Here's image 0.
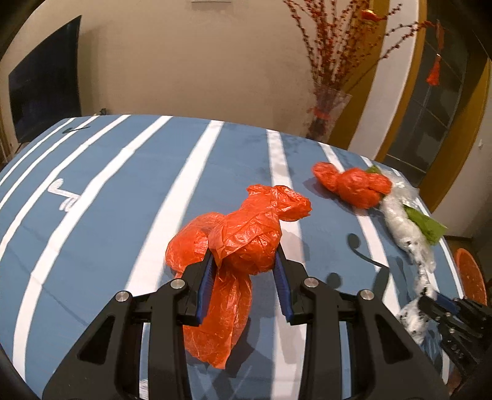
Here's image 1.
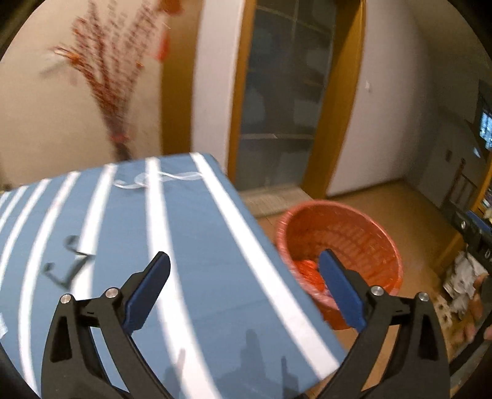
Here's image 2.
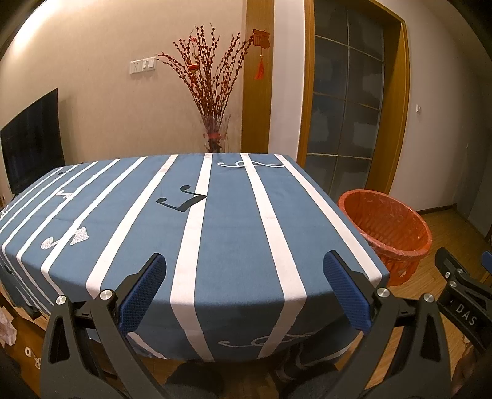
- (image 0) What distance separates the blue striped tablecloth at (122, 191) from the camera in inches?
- It's roughly 8.2 in from the lens.
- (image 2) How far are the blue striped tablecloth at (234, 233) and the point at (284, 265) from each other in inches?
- Roughly 3.8 in in a straight line.
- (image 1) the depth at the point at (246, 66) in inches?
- Roughly 31.0 in.
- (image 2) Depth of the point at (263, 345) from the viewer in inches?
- Roughly 9.8 in from the viewpoint.
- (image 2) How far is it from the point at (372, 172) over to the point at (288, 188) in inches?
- They're about 64.4 in apart.
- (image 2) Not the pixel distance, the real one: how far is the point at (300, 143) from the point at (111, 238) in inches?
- ~44.1 in
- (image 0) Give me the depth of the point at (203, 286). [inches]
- 3.0 in.
